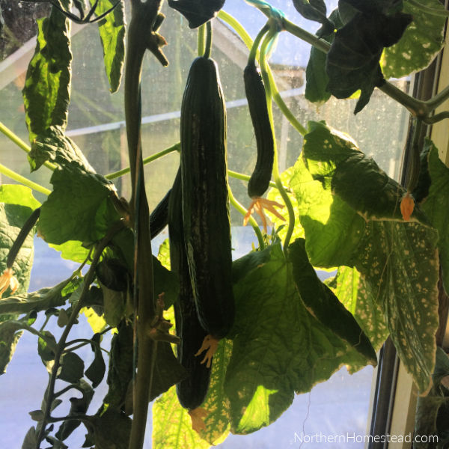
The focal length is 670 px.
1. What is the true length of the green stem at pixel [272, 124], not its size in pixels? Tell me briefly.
I'd guess 24.3cm.
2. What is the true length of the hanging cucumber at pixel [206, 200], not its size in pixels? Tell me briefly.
I'd guess 30.1cm.
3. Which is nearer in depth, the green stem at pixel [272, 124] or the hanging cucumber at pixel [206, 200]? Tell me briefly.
The hanging cucumber is in front.
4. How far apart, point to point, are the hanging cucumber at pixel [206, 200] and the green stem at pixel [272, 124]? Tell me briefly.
Just about 15.2cm.
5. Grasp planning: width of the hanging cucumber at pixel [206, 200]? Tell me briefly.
About 4.2cm, judging by the image.
